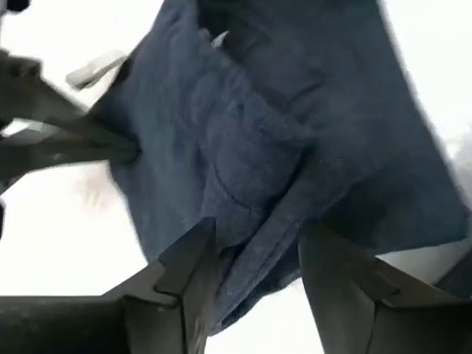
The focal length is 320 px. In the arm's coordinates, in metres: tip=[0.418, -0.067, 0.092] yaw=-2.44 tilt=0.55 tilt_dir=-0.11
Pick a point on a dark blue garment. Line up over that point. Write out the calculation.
Dark blue garment: at (274, 121)
Where the gripper would land: (273, 226)
Offset right in the image ~ 0.001 m
Offset up in the image ~ 0.042 m
Image right, in the arm's axes = (cos(yaw), sin(yaw)) = (cos(-2.44), sin(-2.44)) = (-0.764, -0.645)
Image up, in the arm's axes = (-sin(yaw), cos(yaw)) = (0.645, -0.764)
Move = offset right * image right + offset up * image up = 0.001 * (-0.764, -0.645) + 0.042 * (0.645, -0.764) = (0.026, -0.033) m
New position = tip + move = (0.418, -0.067) + (0.026, -0.033) = (0.444, -0.100) m
Distance to move = sqrt(0.026**2 + (-0.033)**2) = 0.042 m
Lined up before the move (within 0.02 m)? 0.042 >= 0.02, so no
